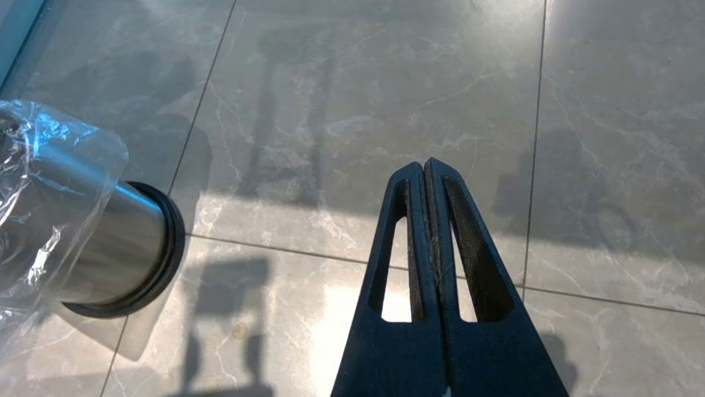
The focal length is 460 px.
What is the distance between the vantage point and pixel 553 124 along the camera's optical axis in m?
0.733

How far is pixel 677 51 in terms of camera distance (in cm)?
73.7

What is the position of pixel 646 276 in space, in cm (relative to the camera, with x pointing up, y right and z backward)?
(-11.3, 42.4, -63.3)

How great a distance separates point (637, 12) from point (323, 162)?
614 millimetres

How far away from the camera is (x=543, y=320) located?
637 mm

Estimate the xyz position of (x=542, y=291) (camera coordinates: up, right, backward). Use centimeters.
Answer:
(-13.6, 27.7, -65.2)

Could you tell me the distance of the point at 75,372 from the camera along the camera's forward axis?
29.03 inches

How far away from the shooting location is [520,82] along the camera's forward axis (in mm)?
768

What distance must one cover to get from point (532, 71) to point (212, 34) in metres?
0.600

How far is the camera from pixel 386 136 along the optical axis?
2.550ft

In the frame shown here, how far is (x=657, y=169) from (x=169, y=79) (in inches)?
33.74

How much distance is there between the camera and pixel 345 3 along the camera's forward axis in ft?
2.889

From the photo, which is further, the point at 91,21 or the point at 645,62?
the point at 91,21

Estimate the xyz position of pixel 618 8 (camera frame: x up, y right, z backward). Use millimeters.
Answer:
(340, 474, -783)

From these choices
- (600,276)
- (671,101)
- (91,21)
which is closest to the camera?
(600,276)

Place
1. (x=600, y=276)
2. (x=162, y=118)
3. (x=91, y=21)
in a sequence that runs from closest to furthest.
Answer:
(x=600, y=276) → (x=162, y=118) → (x=91, y=21)

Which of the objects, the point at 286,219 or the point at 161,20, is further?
the point at 161,20

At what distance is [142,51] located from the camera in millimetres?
915

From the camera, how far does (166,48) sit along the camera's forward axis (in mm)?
910

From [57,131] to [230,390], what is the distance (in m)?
0.416

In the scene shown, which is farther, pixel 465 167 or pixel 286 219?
pixel 286 219

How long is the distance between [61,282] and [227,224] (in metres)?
0.261

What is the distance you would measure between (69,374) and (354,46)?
2.319 ft
